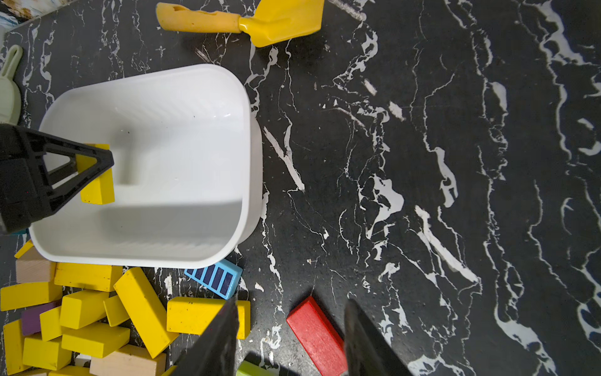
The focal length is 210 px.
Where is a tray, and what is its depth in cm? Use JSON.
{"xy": [182, 146], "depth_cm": 25.4}
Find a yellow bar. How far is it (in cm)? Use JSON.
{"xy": [194, 314], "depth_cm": 22.0}
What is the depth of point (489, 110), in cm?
19.0
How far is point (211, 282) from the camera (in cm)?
21.9
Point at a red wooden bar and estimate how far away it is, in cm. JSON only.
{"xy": [319, 328], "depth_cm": 19.0}
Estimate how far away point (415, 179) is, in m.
0.198
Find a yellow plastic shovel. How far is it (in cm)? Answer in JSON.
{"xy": [240, 23], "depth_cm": 24.4}
